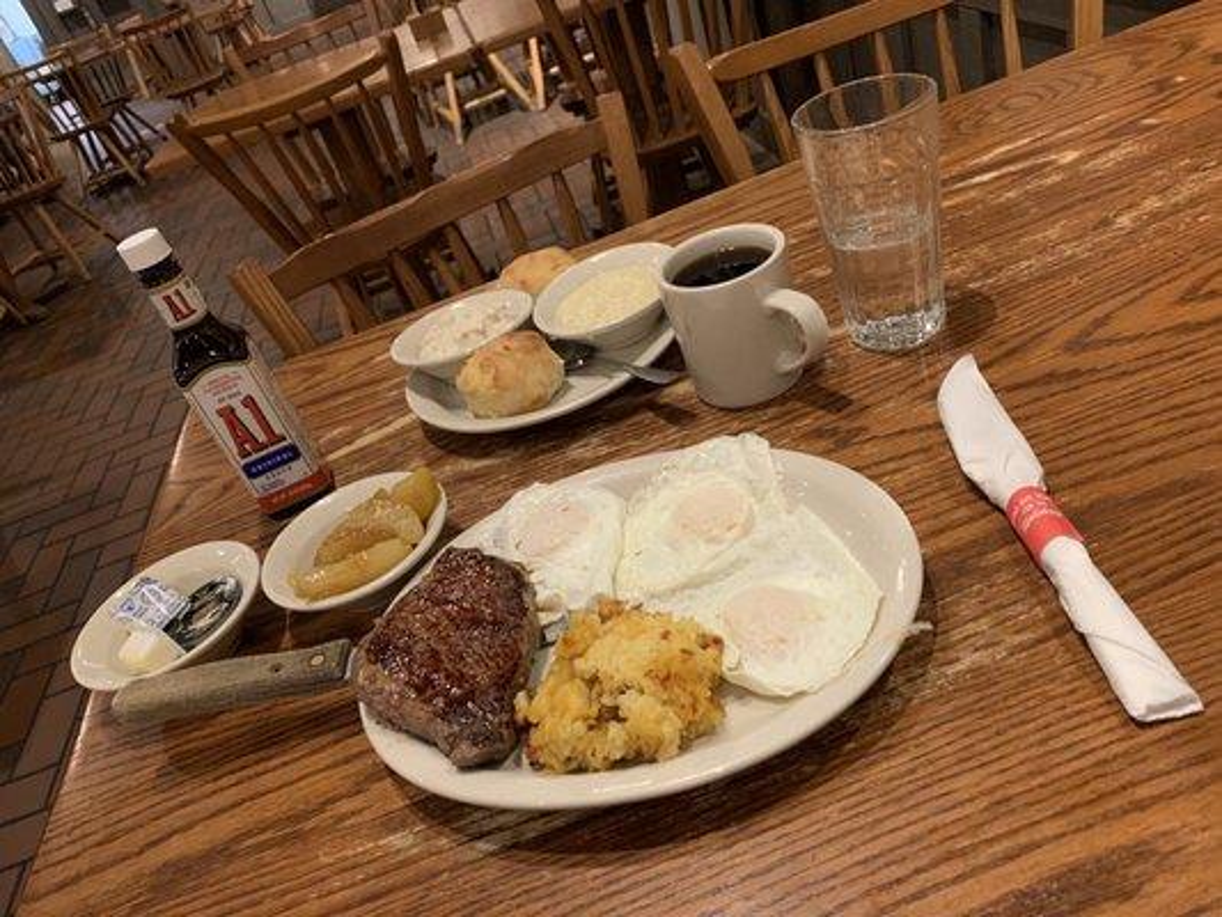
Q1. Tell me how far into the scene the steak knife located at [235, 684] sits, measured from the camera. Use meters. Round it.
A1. 0.73 m

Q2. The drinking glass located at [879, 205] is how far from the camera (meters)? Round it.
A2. 0.84 m

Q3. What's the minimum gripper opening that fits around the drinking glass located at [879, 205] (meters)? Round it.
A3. 0.07 m

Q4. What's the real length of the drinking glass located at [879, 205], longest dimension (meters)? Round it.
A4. 0.16 m

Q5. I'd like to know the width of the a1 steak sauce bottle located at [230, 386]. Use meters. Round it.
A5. 0.05 m

